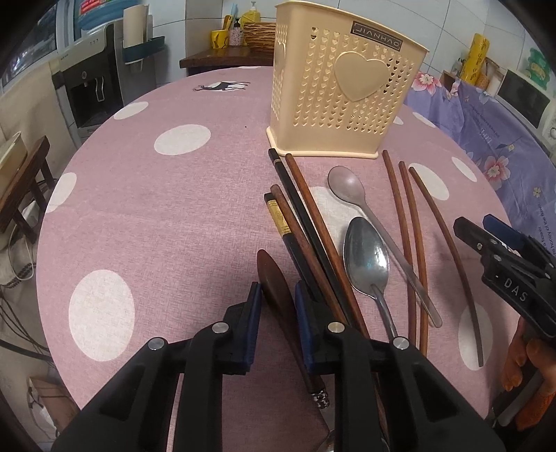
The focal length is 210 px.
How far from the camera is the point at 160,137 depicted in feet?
0.70

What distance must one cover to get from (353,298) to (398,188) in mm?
139

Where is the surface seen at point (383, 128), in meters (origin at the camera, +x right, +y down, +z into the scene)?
(0.116, -0.117, 0.196)

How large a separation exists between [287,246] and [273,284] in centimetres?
3.5

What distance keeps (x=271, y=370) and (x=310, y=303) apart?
51 millimetres

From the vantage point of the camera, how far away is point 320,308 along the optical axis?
0.09 m

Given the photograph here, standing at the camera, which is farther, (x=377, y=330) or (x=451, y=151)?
(x=451, y=151)

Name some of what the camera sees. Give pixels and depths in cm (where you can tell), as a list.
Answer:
- cream perforated utensil holder [342,90]: 15.2 cm
- water dispenser [97,83]
- dark wooden-handled utensil [278,296]: 11.9 cm

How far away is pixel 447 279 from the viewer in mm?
148

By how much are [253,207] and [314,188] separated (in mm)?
59

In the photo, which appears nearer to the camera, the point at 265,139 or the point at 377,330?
the point at 377,330

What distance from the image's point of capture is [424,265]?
150mm

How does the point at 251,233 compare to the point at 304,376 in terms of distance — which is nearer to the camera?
the point at 304,376

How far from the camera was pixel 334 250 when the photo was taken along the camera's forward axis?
0.15 m

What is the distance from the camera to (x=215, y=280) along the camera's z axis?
13.0 centimetres

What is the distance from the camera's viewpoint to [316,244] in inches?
5.88

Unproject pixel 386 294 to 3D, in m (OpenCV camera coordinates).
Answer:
(0.079, 0.044, 0.137)

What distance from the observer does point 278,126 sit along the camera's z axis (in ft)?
0.63
